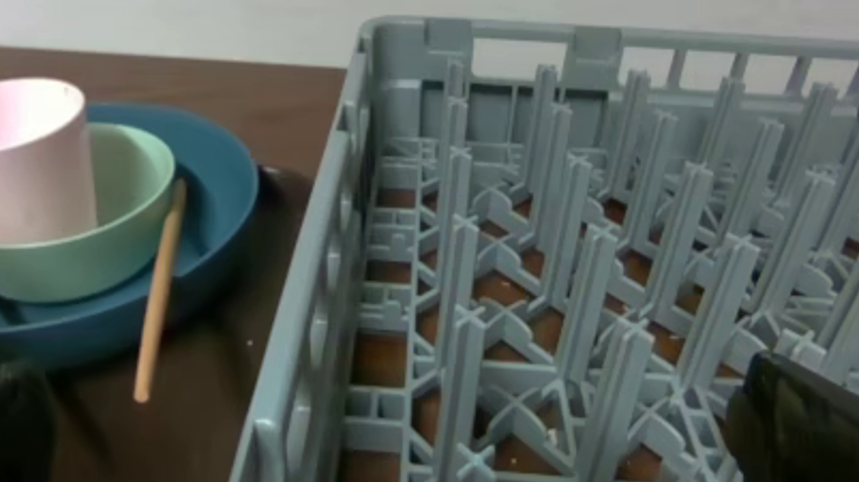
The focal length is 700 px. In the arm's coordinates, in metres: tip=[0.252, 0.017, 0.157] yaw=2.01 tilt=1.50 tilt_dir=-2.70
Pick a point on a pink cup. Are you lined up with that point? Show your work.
Pink cup: at (37, 155)
Spot straight below the gripper: below the image
Error right in the image ≈ -0.153 m
Error up in the image ≈ 0.202 m
Image right, in the arm's axes = (cos(yaw), sin(yaw)) = (cos(2.01), sin(2.01)) = (-0.425, 0.905)
Image up, in the arm's axes = (-sin(yaw), cos(yaw)) = (-0.905, -0.425)
Move = error right × image right + error up × image up = -0.153 × (-0.425, 0.905) + 0.202 × (-0.905, -0.425) = (-0.118, -0.224) m
Target = tip + move = (0.252, 0.017) + (-0.118, -0.224) = (0.134, -0.207) m
Distance to move = √((-0.118)² + (-0.224)²) = 0.253 m
Lined up (within 0.02 m)? 0.253 ≥ 0.02, so no
